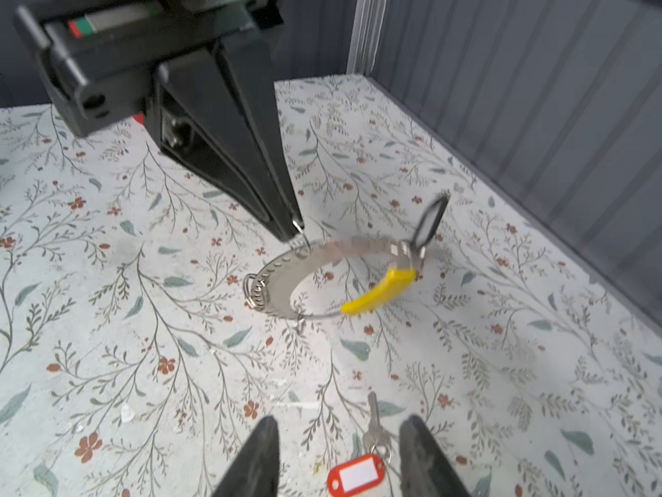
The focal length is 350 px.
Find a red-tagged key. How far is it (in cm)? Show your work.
Pixel: (356, 476)
Edges: (327, 488), (384, 464)
Apparent span = √((384 − 327)² + (488 − 464)²) = 62 px
Physical span ≈ 5.0 cm
Distance from the camera = focal length × physical span ÷ apparent span = 350 × 5.0 ÷ 62 = 28.2 cm
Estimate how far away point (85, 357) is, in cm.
31.2
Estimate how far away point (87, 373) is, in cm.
30.3
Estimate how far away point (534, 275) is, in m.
0.468
